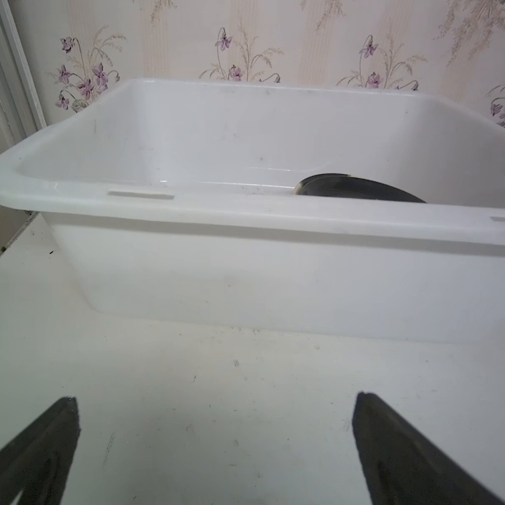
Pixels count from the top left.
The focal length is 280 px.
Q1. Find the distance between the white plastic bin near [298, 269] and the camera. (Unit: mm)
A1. 193 mm

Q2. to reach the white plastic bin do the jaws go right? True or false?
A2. True

